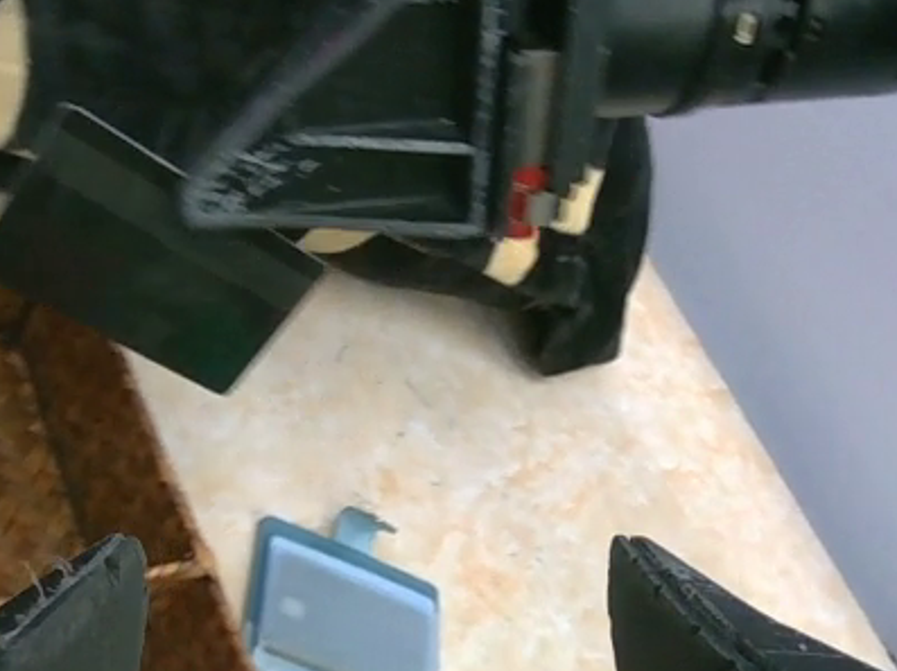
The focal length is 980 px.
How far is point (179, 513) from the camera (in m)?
0.347
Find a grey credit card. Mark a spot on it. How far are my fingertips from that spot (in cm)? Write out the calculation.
Where the fingertips would meet: at (375, 561), depth: about 14.9 cm
Grey credit card: at (188, 292), depth: about 27.4 cm
Forward = object depth - fingertip depth = 27.4 - 14.9 = 12.5 cm
Right of the fingertips: about -5.2 cm
Down from the fingertips: about -5.9 cm
Total distance = sqrt(forward^2 + right^2 + down^2) = sqrt(12.5^2 + (-5.2)^2 + (-5.9)^2) = 14.8 cm
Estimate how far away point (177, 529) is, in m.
0.350
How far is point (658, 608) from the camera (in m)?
0.124
